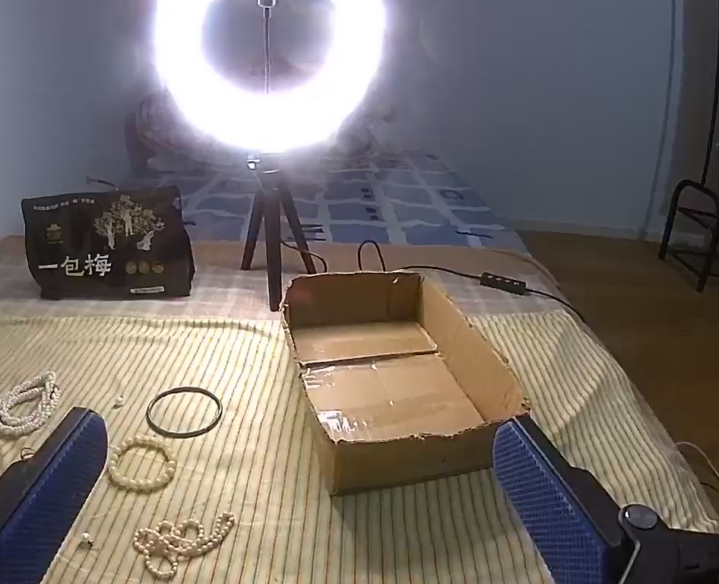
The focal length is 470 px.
Input: The spot at pixel [190, 103] — depth in mm? Just the number.
Output: 505
Input: Checking: how far is the spot at pixel [571, 261] from the spot at pixel [211, 33] in mm? Just the number.
Output: 1622
Input: Could you estimate how far the spot at pixel [571, 261] is from the camera in mm? Just the number.
Output: 1731
Input: camera to the spot at pixel [646, 96] distance pls
Measure in mm. Just the number.
Output: 1708
Input: which one closer to camera, the spot at pixel [211, 33] or the spot at pixel [18, 421]?
Output: spot at pixel [18, 421]
